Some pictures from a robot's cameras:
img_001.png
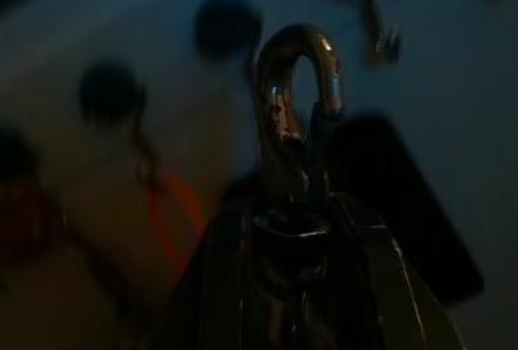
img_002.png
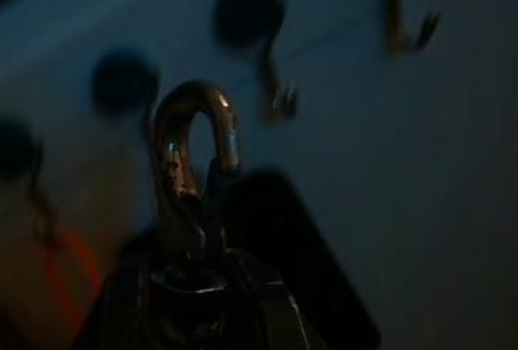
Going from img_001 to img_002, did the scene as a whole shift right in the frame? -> no
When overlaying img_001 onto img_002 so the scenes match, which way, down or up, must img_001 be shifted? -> down
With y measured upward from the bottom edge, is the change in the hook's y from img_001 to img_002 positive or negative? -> negative
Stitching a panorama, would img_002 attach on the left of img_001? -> no
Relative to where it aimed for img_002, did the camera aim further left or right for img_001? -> left
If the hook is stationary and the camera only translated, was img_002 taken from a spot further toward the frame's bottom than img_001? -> no
